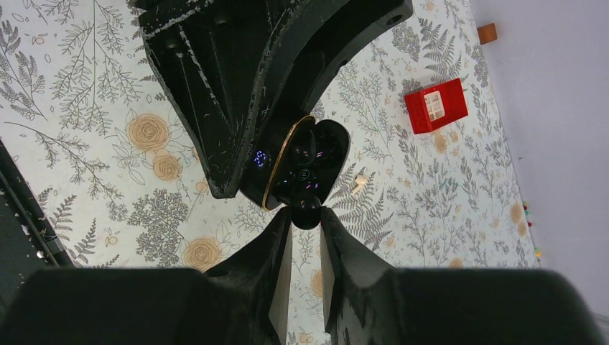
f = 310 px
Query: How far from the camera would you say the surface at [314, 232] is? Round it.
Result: 42 cm
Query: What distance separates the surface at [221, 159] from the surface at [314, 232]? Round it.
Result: 29 cm
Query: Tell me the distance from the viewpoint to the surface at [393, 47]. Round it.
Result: 48 cm
